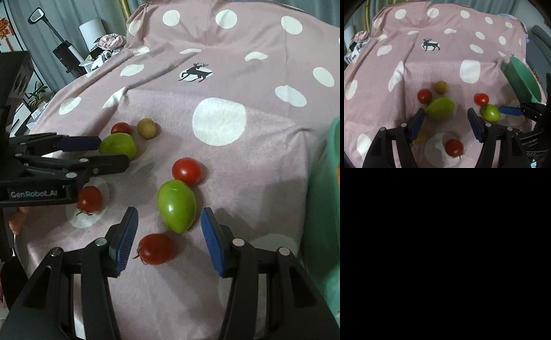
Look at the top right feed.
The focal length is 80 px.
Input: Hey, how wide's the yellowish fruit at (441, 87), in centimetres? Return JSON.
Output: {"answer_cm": 2.6}
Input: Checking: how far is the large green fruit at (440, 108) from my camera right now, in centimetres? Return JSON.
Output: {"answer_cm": 11.7}
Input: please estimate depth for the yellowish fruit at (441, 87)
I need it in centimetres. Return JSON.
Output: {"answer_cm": 15.2}
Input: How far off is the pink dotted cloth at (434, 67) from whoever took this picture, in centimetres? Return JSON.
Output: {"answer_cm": 17.1}
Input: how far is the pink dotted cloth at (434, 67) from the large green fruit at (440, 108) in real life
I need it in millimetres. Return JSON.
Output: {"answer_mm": 96}
